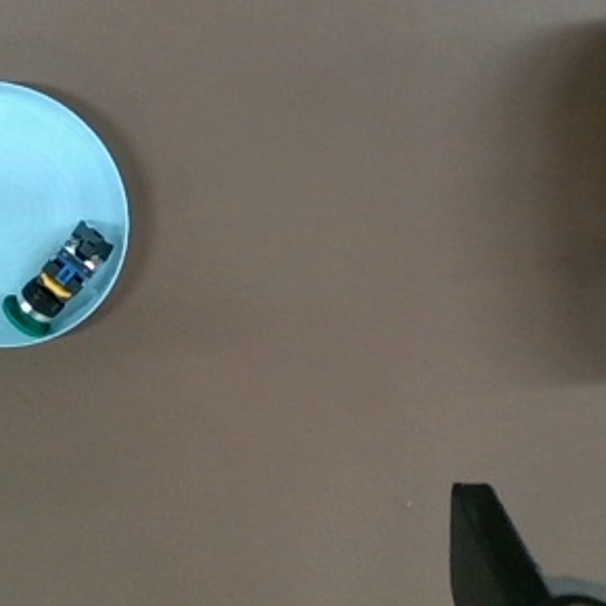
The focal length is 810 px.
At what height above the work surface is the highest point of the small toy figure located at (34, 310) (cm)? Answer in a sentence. It reaches 3.9 centimetres.
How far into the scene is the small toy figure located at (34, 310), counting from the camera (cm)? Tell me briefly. Close to 54.3 centimetres.
